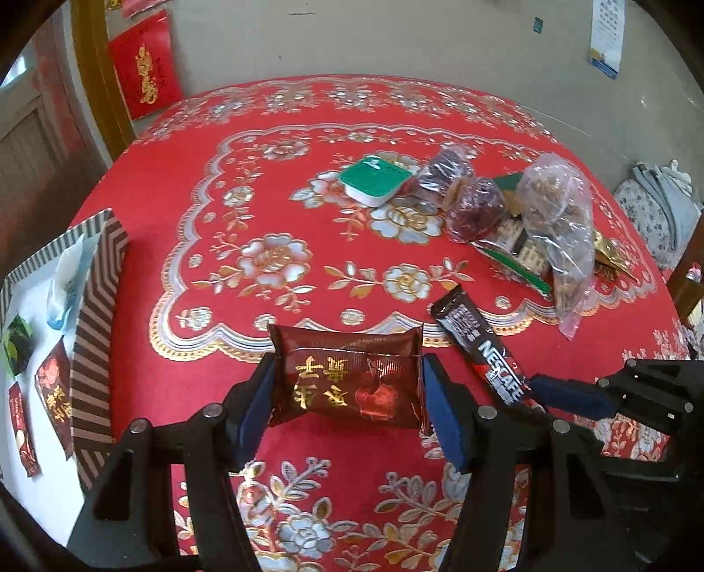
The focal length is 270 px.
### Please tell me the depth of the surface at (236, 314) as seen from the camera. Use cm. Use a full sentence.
From the viewpoint of this photo, the surface at (236, 314) is 14.9 cm away.

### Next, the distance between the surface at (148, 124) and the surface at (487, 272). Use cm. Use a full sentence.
As the crow flies, the surface at (148, 124) to the surface at (487, 272) is 77.1 cm.

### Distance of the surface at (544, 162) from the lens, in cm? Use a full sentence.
The surface at (544, 162) is at a depth of 13.6 cm.

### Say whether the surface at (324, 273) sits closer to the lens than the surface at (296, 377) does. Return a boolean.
False

